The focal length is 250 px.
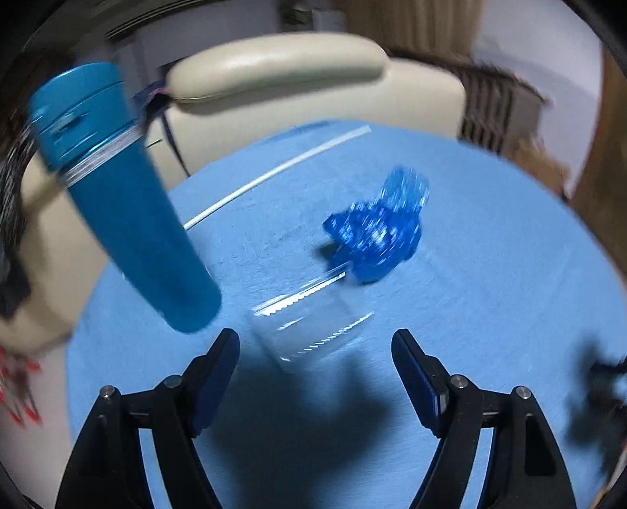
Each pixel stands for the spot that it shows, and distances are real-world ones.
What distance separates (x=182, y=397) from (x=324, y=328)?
0.14 m

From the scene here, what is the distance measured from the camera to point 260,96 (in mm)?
426

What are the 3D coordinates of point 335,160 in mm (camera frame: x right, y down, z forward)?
(36, -156, 385)

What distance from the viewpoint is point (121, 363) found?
6.44 inches

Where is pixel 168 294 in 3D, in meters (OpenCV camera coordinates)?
(-0.103, 0.027, 0.150)

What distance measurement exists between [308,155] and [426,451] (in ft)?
1.41

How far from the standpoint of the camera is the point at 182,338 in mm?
185

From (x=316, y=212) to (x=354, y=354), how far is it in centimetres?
17.6

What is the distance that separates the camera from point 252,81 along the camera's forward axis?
14.90 inches

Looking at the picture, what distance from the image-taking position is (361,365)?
16.2 cm

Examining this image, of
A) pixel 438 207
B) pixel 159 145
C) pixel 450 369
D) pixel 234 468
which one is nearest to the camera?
pixel 234 468

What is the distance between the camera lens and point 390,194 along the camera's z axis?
226 millimetres

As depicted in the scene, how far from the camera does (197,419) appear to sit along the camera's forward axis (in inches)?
2.28

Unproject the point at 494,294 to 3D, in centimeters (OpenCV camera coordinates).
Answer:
(17.7, 3.6, 19.0)

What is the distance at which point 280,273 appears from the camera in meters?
0.23

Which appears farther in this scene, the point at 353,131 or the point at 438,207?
the point at 353,131

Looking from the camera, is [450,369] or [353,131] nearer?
[450,369]

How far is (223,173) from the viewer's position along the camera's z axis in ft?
1.31

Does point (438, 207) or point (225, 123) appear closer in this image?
point (438, 207)

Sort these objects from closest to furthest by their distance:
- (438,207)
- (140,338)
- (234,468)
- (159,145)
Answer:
(234,468)
(140,338)
(438,207)
(159,145)

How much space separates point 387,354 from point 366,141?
1.325ft

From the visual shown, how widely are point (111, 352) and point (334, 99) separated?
61.1 cm

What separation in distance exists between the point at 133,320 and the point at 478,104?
2122 millimetres
